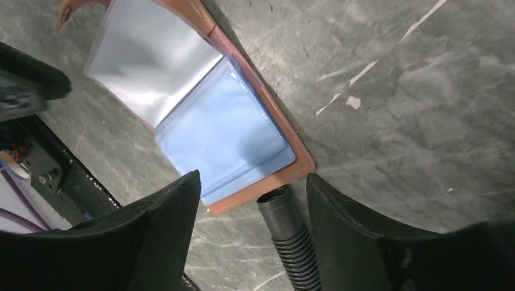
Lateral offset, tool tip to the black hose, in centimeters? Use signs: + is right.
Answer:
+1.4
